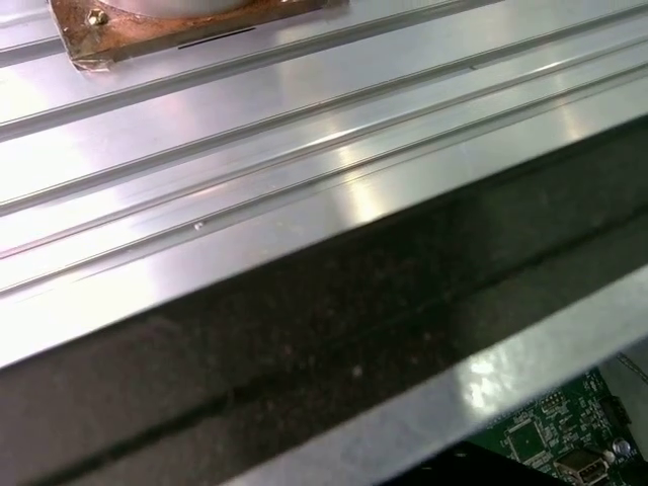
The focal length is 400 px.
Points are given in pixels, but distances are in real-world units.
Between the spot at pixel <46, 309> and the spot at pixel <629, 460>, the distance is 27.8 centimeters.
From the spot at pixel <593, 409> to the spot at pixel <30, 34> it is 33.7 centimeters.
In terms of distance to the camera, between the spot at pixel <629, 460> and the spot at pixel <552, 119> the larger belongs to the spot at pixel <552, 119>.
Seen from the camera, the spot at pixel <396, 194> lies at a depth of 21.4 centimeters.
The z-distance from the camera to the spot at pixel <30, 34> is 20.5 centimeters.
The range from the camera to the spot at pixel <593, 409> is 18.9 centimeters.
